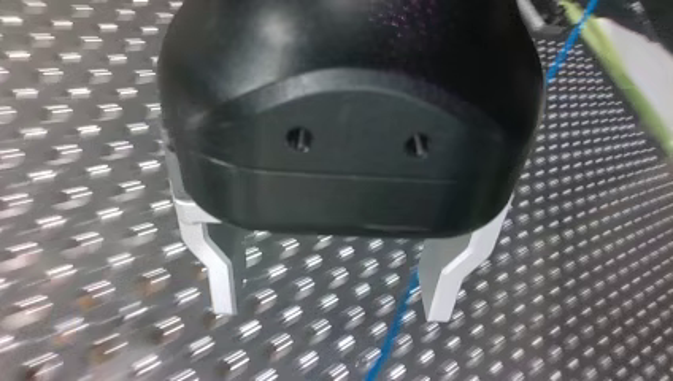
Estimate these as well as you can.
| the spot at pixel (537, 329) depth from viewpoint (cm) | 30 |
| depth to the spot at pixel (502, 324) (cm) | 28 |
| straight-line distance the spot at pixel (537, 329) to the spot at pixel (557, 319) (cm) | 2 |
